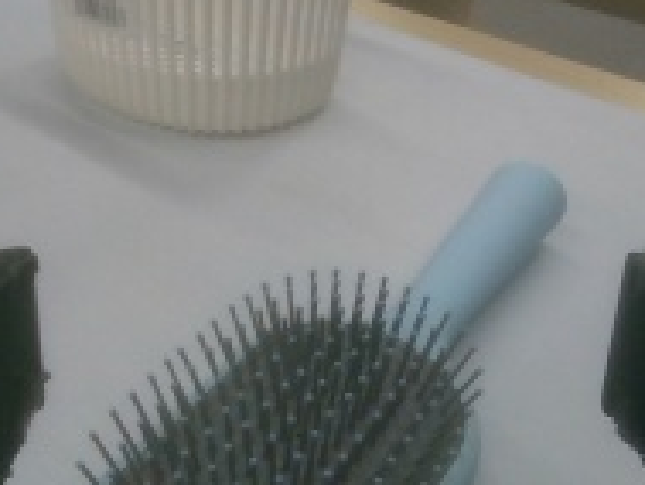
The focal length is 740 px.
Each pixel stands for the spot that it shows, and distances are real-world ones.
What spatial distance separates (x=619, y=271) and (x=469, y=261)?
67mm

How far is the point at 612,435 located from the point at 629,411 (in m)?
0.136

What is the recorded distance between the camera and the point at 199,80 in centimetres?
32.1

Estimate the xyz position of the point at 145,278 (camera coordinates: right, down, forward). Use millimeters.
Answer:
(-62, 12, 254)

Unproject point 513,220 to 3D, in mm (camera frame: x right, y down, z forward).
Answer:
(67, -8, 272)

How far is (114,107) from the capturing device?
347 mm

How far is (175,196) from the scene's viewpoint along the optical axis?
0.298 m

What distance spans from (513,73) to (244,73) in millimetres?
184

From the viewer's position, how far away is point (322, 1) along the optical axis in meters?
0.322

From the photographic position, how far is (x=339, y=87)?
39.7 centimetres

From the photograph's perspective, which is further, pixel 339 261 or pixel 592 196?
pixel 592 196

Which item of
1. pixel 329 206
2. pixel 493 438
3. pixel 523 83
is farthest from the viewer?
pixel 523 83

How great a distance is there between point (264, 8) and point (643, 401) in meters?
0.252

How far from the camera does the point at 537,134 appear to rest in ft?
1.222

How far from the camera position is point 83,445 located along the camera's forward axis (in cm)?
19.5

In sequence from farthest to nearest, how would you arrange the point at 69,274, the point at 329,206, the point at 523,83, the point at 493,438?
1. the point at 523,83
2. the point at 329,206
3. the point at 69,274
4. the point at 493,438

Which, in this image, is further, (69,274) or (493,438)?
(69,274)

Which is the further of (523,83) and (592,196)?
(523,83)

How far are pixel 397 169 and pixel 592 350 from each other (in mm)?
119

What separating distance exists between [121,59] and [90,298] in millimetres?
130

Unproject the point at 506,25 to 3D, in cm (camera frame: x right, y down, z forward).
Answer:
(44.4, -53.1, 185.9)

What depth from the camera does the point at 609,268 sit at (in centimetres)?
28.5

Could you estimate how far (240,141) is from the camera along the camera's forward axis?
33.9 centimetres
